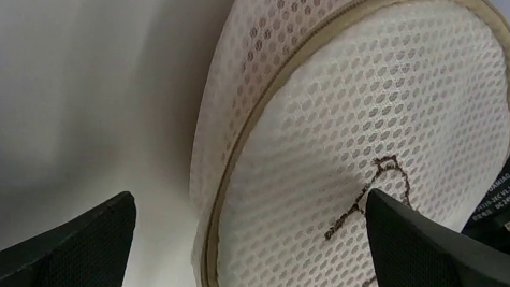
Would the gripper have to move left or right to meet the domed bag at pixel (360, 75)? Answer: The domed bag at pixel (360, 75)? right.
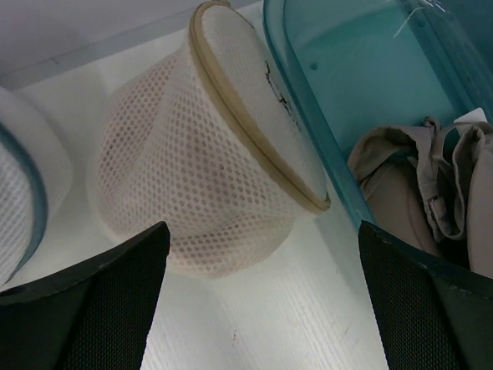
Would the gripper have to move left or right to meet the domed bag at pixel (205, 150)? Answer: The domed bag at pixel (205, 150)? left.
